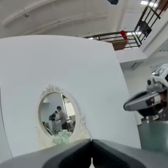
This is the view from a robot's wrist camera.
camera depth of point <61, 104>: 104.7 cm.
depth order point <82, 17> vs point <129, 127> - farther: Point <82, 17>.
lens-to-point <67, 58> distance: 115.3 cm.
